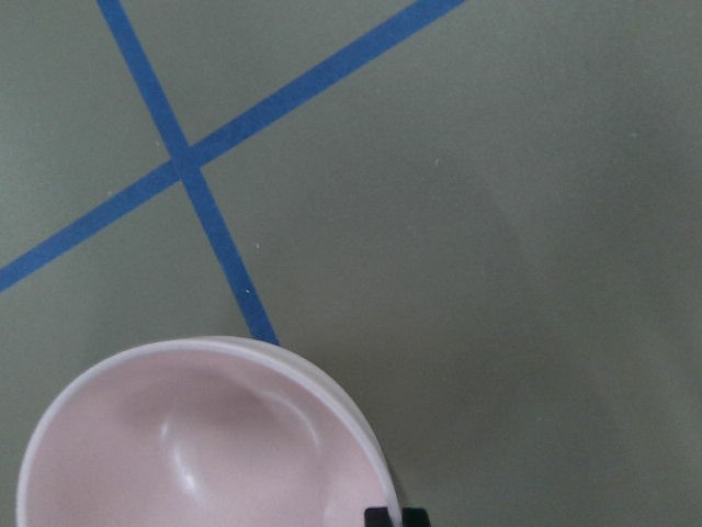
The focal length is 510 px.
(1) Of the spot at [59, 385] and the spot at [259, 158], which has the smaller depth?
[A] the spot at [259, 158]
[B] the spot at [59, 385]
Solution: A
(2) The spot at [330, 368] vs the spot at [646, 212], which is nearer the lens?
[A] the spot at [646, 212]
[B] the spot at [330, 368]
Solution: A
(3) how far the spot at [646, 212] from the spot at [378, 191]
[A] 17 inches
[B] 35 inches
[C] 4 inches
[D] 8 inches
Solution: C
(4) distance from camera to the spot at [677, 382]?
[A] 13 inches
[B] 7 inches
Solution: B
(5) What's the camera's distance to the spot at [378, 191]?
[A] 3 inches
[B] 5 inches
[C] 8 inches
[D] 4 inches
Solution: C
